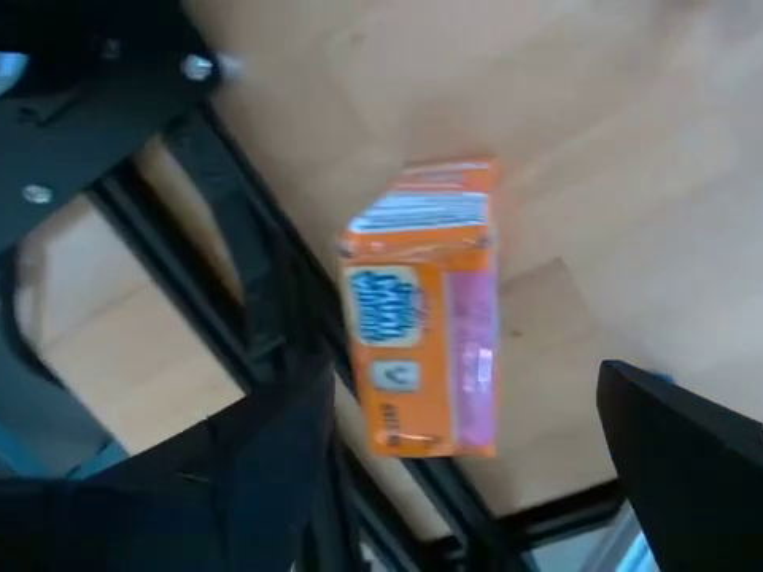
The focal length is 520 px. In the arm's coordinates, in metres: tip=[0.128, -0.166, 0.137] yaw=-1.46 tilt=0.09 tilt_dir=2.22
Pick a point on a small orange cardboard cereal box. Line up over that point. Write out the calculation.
Small orange cardboard cereal box: at (420, 239)
Where the gripper would land: (463, 328)
Error right in the image ≈ -0.011 m
Error up in the image ≈ 0.021 m
Image right, in the arm's axes = (cos(yaw), sin(yaw)) = (cos(-1.46), sin(-1.46)) = (0.111, -0.994)
Image up, in the arm's axes = (-sin(yaw), cos(yaw)) = (0.994, 0.111)
Move = error right × image right + error up × image up = -0.011 × (0.111, -0.994) + 0.021 × (0.994, 0.111) = (0.020, 0.013) m
New position = tip + move = (0.128, -0.166) + (0.020, 0.013) = (0.148, -0.153) m
Length of the move = √(0.020² + 0.013²) = 0.024 m
Lined up already (within 0.02 m)? 0.024 ≥ 0.02, so no
